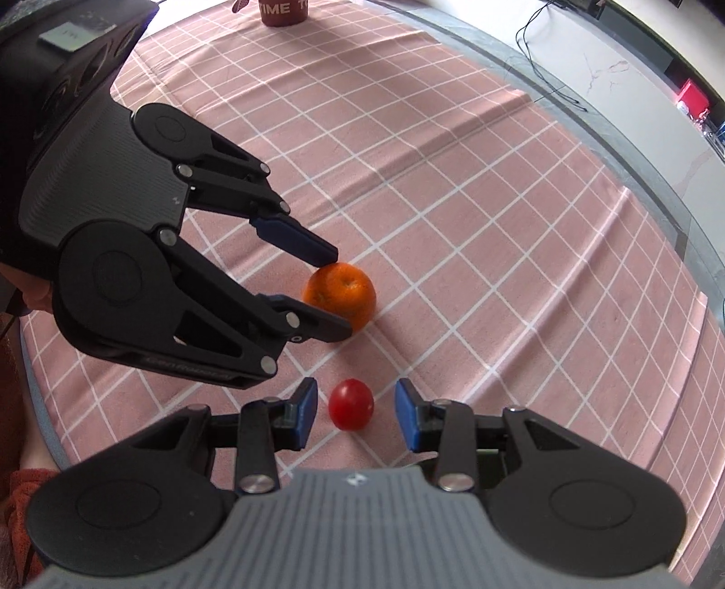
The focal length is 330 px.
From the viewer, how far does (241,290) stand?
12.1 centimetres

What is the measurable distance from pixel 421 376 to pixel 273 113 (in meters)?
0.261

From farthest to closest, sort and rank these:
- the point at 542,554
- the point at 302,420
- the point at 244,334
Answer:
the point at 244,334, the point at 302,420, the point at 542,554

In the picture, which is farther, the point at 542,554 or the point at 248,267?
the point at 248,267

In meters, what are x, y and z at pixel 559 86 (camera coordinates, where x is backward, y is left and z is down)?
(-1.005, -0.843, -0.911)

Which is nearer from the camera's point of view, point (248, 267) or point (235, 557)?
point (235, 557)

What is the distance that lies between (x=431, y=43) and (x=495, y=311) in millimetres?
374

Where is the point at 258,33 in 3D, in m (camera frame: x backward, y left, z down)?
(-0.339, 0.135, -0.372)

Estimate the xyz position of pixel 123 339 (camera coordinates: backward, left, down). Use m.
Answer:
(-0.077, 0.064, 0.009)

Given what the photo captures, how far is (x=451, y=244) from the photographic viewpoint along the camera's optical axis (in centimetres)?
23.7

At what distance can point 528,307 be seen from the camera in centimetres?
22.4

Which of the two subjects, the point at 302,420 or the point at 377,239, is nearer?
the point at 302,420

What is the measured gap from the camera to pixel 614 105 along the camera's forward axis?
2.912 feet

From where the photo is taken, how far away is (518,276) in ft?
0.760

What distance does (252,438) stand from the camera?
0.076 metres

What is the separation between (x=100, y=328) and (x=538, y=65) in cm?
166.4

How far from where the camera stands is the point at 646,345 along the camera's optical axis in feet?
0.721

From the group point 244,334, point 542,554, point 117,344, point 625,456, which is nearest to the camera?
point 542,554

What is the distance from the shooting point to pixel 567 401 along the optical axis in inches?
7.94

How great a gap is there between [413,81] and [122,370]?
1.245ft

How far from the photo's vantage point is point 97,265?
0.076 m

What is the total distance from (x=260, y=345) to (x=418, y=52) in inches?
15.94

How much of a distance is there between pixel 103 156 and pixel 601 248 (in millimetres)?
349
